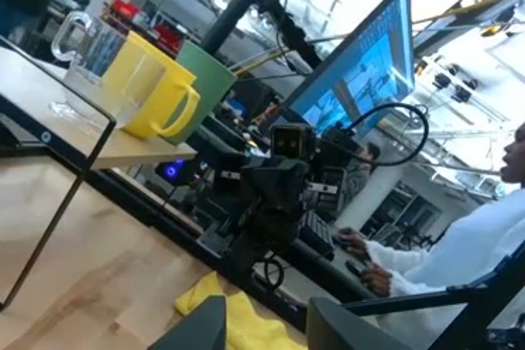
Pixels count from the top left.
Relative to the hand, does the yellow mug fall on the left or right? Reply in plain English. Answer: Left, no doubt.
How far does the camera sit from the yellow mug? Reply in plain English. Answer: It's about 49.3 centimeters away.
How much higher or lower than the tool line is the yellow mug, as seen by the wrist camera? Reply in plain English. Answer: Offset is 3.6 centimeters up.
